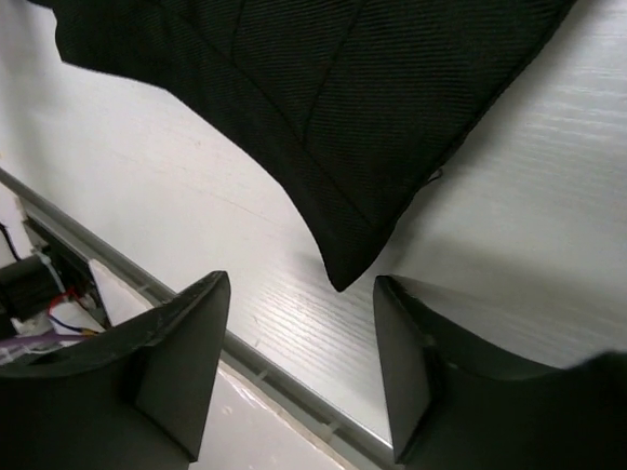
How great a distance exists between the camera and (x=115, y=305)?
1.272 feet

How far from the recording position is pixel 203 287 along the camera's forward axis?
0.429 feet

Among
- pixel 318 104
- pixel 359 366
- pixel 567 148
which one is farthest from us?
pixel 359 366

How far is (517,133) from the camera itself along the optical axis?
3.90 inches

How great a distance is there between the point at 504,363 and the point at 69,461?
0.232ft

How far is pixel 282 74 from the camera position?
13.0 centimetres

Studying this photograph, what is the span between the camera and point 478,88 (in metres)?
0.094

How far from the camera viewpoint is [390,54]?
10.4cm

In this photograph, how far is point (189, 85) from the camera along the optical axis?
167mm

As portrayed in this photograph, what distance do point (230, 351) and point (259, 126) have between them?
17.5cm

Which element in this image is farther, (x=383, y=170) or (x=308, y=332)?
(x=308, y=332)

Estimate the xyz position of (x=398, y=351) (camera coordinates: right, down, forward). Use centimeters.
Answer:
(2.2, 3.0, 10.8)

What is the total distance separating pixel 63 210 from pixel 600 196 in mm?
431

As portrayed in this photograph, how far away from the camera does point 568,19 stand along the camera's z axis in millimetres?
85

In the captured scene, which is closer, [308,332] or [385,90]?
[385,90]

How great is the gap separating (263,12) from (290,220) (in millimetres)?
76

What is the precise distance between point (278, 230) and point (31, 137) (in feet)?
1.028

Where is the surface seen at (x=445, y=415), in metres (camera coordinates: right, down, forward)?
(0.022, 0.030, 0.070)

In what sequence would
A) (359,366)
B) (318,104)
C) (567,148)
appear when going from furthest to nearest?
(359,366) → (318,104) → (567,148)

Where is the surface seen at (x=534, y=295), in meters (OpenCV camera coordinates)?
(0.059, 0.016, 0.112)

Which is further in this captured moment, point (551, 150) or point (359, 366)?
point (359, 366)

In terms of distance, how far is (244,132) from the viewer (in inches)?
6.20

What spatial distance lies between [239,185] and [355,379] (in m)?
0.099
